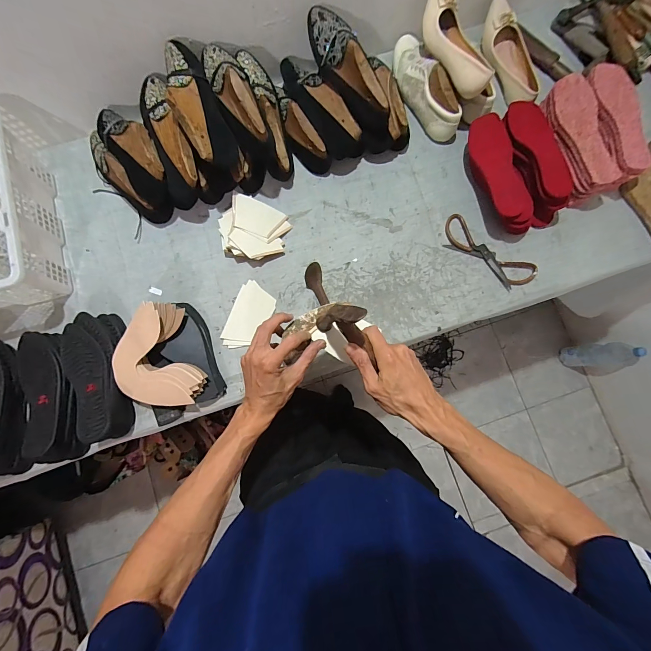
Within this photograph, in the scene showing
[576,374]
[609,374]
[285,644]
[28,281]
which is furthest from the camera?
[576,374]

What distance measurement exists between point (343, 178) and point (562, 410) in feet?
4.346

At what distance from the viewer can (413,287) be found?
69.5 cm

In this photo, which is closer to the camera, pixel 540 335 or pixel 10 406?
pixel 10 406

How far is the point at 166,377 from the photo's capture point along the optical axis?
0.600m

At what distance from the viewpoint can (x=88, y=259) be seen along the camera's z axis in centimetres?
69.4

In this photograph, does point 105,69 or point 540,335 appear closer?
point 105,69

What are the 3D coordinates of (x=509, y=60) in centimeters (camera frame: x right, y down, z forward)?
(43.2, -62.1, 75.0)

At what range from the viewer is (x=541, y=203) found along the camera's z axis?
657 mm

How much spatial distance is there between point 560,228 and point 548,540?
0.626 meters

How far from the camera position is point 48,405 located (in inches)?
22.93

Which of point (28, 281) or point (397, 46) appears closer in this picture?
point (28, 281)

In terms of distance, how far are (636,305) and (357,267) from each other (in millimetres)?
1005

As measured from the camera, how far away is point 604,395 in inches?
50.40

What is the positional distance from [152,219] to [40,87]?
0.284 metres

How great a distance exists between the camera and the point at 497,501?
1.229ft

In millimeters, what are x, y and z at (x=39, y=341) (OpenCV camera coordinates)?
(-550, 32, 616)

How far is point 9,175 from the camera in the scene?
56.1cm

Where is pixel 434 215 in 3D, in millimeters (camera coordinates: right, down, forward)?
(245, -249, 721)

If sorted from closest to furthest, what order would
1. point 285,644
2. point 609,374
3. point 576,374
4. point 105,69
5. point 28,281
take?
point 285,644 < point 28,281 < point 105,69 < point 609,374 < point 576,374

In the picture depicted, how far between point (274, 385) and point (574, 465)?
145.0 centimetres

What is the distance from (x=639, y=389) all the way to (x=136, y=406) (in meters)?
1.571

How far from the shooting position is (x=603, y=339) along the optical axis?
117.1 centimetres
